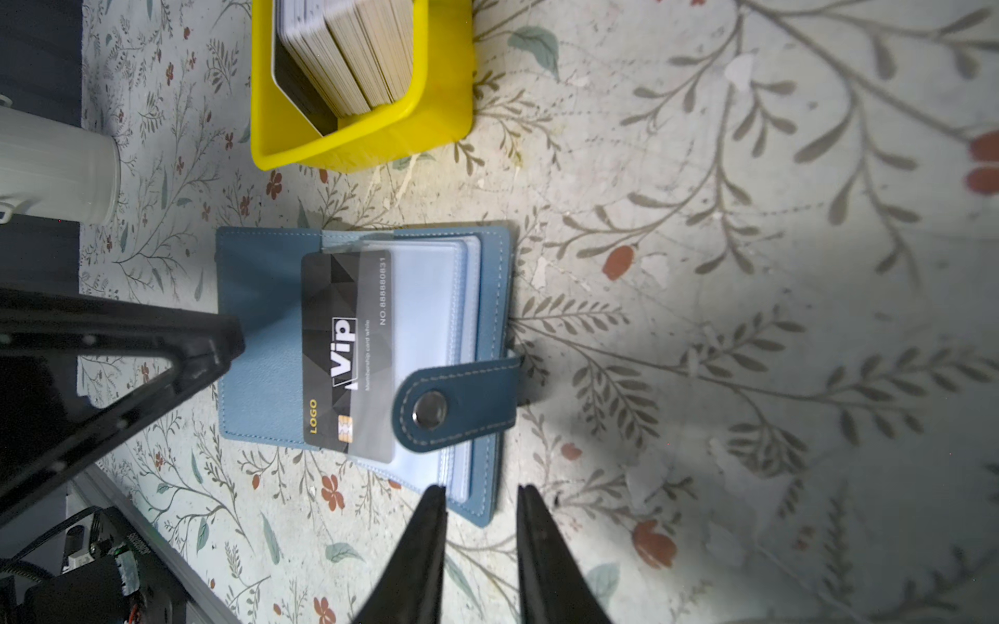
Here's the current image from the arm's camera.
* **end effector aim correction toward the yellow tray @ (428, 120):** Left by 0.8 inches and up by 3.4 inches.
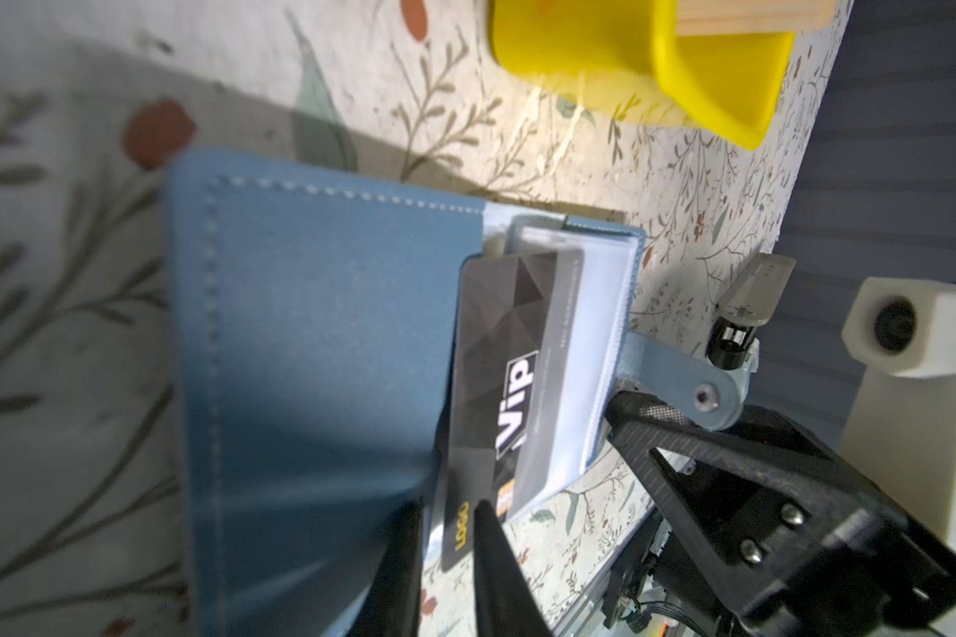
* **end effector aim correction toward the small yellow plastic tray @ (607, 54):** Right by 1.1 inches and up by 3.9 inches.
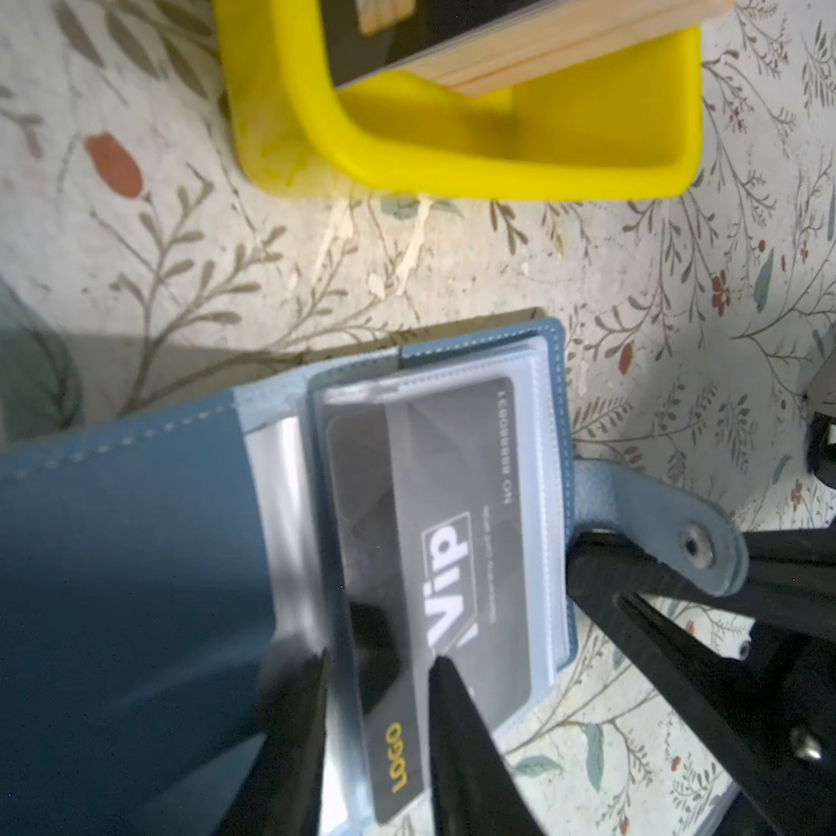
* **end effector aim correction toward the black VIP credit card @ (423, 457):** Right by 0.4 inches and up by 1.5 inches.
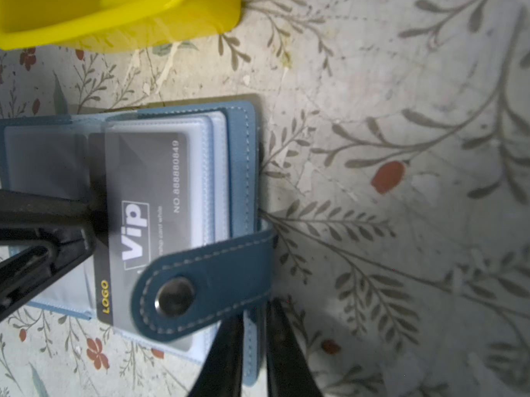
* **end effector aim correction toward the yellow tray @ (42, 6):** Left by 3.5 inches and up by 3.8 inches.
